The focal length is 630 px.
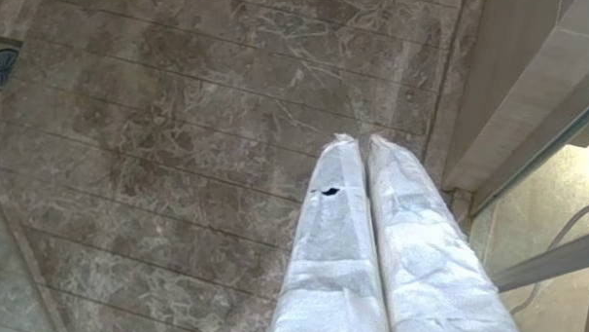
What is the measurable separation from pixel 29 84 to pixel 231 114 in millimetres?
336

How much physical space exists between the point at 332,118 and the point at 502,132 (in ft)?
1.121

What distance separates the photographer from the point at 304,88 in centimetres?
100.6

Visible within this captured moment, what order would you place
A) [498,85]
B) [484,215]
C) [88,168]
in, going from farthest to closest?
[88,168]
[484,215]
[498,85]

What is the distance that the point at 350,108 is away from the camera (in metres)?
0.994

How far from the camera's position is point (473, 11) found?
3.370 feet

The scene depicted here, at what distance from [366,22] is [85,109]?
0.473 meters

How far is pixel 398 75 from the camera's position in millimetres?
1005

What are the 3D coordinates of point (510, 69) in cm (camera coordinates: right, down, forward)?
(21.5, -9.6, 63.1)

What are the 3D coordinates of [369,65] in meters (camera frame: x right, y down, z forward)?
(0.119, -0.159, 1.012)

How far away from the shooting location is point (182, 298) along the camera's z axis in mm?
922

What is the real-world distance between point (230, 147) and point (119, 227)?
207mm

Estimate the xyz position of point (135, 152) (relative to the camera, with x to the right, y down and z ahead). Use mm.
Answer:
(-248, -20, 988)

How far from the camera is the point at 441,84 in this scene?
0.998 metres

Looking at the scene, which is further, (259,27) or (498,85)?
(259,27)

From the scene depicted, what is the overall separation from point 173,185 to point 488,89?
48.6cm

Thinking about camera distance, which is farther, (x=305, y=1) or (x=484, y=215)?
(x=305, y=1)

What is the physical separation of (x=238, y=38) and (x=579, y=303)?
2.104 feet

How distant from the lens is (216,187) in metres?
0.965

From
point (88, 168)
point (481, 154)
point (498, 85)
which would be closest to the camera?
point (498, 85)

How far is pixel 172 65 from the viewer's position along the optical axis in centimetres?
102.7

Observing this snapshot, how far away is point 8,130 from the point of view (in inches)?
39.99

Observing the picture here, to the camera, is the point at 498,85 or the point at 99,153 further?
the point at 99,153
